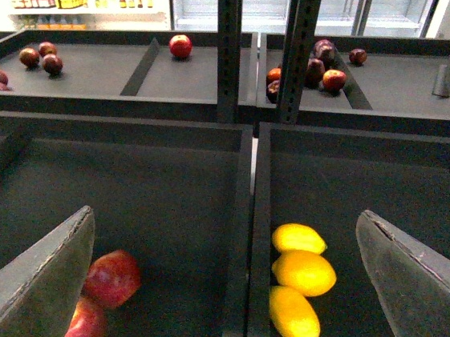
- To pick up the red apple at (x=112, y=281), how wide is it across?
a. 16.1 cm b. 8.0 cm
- b.
